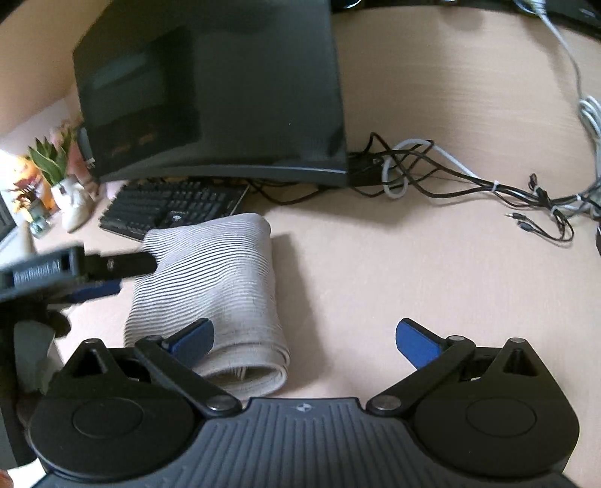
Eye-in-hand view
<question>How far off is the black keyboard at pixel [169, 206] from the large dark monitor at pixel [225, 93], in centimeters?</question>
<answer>23 centimetres</answer>
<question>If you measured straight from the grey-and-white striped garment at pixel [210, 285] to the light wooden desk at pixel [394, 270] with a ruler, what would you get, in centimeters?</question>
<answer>19 centimetres</answer>
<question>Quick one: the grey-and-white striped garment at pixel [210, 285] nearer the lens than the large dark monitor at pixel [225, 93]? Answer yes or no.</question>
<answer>Yes</answer>
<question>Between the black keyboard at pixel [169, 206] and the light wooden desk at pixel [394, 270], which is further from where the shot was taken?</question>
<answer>The black keyboard</answer>
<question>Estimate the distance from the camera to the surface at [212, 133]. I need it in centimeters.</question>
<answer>32 centimetres</answer>
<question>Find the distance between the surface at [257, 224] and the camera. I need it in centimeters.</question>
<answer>31 centimetres</answer>
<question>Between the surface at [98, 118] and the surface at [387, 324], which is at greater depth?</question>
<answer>The surface at [98, 118]</answer>
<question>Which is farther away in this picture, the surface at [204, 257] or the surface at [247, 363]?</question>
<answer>The surface at [204, 257]</answer>
